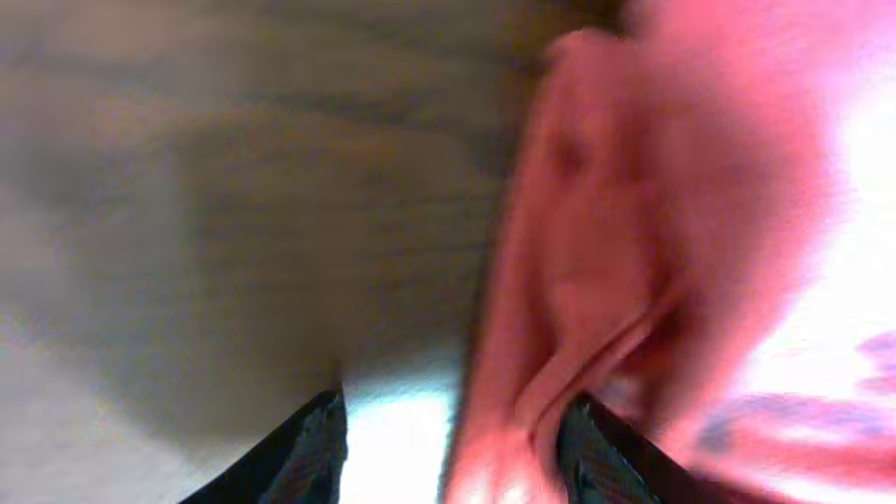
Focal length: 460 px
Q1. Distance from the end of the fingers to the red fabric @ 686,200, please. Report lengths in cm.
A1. About 7.4 centimeters.

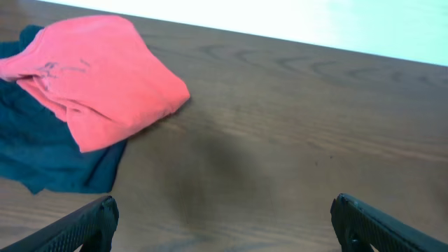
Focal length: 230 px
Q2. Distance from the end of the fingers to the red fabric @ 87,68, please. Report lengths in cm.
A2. About 34.9 centimeters.

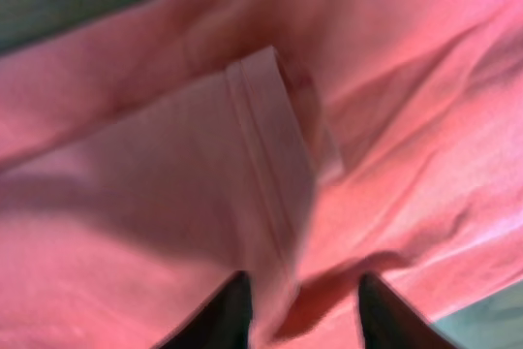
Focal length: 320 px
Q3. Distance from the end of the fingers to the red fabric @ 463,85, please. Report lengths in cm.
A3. About 11.5 centimeters.

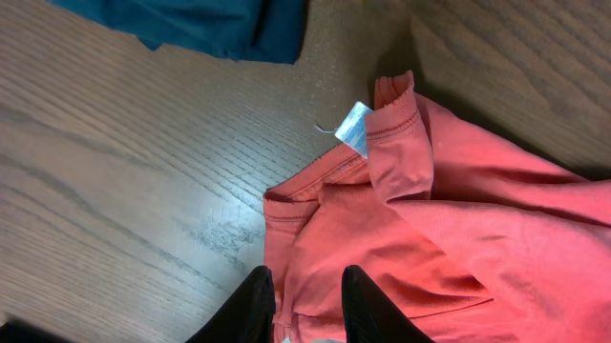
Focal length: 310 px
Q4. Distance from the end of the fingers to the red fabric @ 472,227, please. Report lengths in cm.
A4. About 17.8 centimeters.

